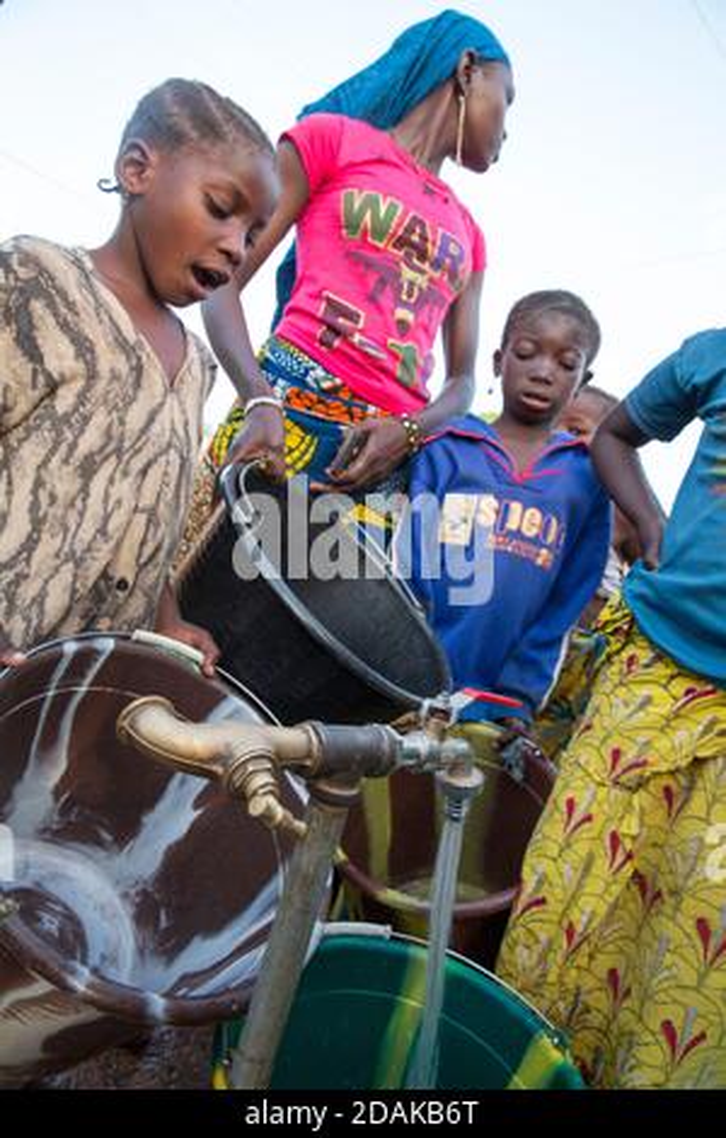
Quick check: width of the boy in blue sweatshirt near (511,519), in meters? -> 0.296 meters.
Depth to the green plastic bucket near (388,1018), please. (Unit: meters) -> 1.559 meters.
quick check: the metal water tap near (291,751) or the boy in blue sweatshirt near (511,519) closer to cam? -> The metal water tap.
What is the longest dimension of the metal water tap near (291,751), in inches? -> 10.6 inches.
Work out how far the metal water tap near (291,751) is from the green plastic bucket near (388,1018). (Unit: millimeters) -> 551 millimeters.
